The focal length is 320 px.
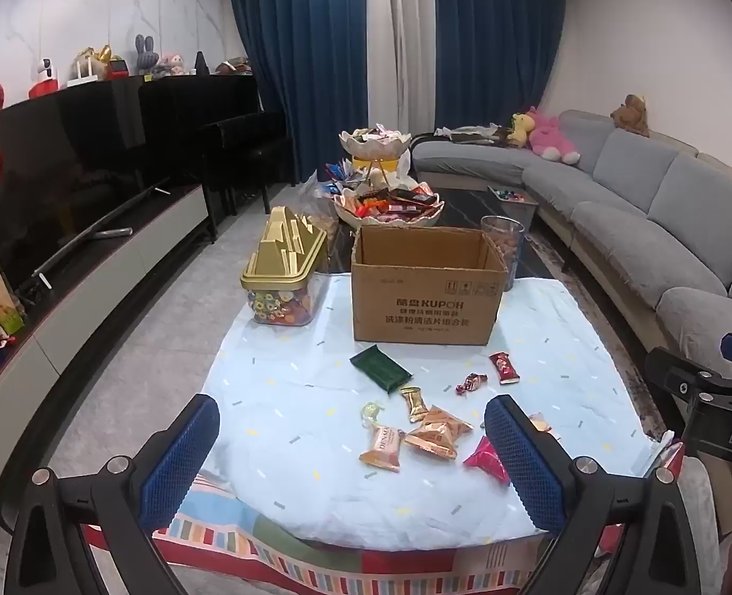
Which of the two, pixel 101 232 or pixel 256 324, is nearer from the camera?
pixel 256 324

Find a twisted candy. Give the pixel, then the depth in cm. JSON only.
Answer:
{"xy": [471, 382], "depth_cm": 45.0}

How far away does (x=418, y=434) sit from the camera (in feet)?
1.215

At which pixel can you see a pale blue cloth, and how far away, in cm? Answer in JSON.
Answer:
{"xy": [302, 473], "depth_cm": 35.3}

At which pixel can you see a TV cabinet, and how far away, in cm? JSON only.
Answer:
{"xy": [92, 274], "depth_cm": 89.2}

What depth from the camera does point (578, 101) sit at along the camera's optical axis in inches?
84.41

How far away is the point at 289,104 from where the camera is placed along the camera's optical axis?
2.402 metres

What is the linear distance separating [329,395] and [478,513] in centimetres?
26.5

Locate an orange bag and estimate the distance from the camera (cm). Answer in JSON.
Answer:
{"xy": [437, 432], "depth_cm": 36.5}

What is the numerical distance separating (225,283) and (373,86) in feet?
6.633

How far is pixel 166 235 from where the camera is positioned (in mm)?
1362

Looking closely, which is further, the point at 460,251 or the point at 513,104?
the point at 513,104

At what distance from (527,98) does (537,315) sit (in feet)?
8.866

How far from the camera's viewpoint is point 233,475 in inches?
13.49

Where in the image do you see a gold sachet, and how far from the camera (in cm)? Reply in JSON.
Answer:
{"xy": [413, 402], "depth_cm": 43.3}

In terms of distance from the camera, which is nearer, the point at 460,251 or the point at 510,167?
the point at 460,251

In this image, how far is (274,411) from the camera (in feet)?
1.415

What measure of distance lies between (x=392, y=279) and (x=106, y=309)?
1.190 m

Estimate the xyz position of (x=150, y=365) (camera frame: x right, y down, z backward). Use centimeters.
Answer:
(-82.6, 26.0, -102.8)

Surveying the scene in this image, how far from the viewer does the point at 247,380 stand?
47.5 centimetres

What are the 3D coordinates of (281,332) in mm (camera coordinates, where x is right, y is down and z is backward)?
(-151, 62, -568)

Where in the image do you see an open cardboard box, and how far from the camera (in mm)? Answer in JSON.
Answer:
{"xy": [423, 290], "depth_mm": 472}

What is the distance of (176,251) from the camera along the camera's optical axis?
4.829 feet
